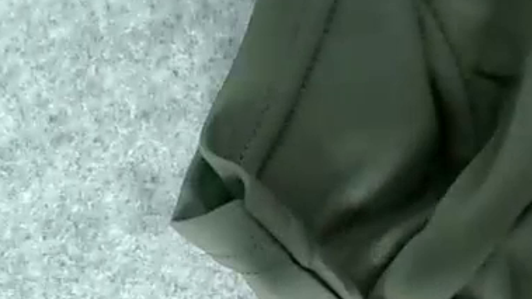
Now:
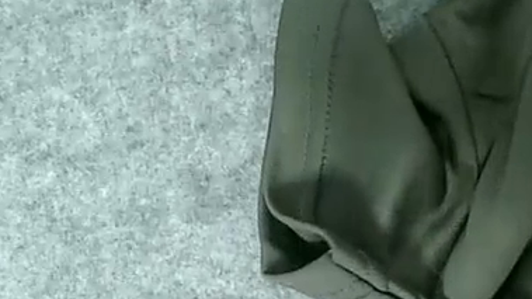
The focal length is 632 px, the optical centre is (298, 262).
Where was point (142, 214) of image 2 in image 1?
[75, 223]
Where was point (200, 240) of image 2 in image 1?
[147, 253]
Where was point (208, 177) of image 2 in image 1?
[154, 178]
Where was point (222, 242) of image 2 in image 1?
[175, 255]
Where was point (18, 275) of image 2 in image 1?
out of view
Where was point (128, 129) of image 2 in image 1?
[51, 119]
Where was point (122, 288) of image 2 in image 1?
out of view
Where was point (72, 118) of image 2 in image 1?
out of view
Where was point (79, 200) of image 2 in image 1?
out of view
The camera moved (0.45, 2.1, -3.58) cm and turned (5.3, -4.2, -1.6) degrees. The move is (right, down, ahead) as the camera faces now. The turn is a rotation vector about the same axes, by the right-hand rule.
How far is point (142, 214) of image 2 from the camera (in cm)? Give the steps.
Match in image 1: (75, 223)
Lens distortion: small
With the camera's turn undone = (75, 223) rotated by (-5.3, 4.2, 1.6) degrees = (127, 276)
Disparity in y = 276 − 214 = 62 px
Pixels from centre = 276 − 262 = 14 px
Depth = (focal length × move down − pixels from centre × move ahead) / disparity = (632 × 2.1 − 14 × (-3.58)) / 62 = (1327.2 − (-50.12)) / 62 = 1377.32 / 62 = 22.2 cm
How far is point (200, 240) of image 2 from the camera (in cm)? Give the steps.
Match in image 1: (147, 253)
Lens distortion: small
With the camera's turn undone = (147, 253) rotated by (-5.3, 4.2, 1.6) degrees = (194, 308)
Disparity in y = 308 − 240 = 68 px
Pixels from centre = 308 − 262 = 46 px
Depth = (focal length × move down − pixels from centre × move ahead) / disparity = (632 × 2.1 − 46 × (-3.58)) / 68 = (1327.2 − (-164.68)) / 68 = 1491.88 / 68 = 21.9 cm
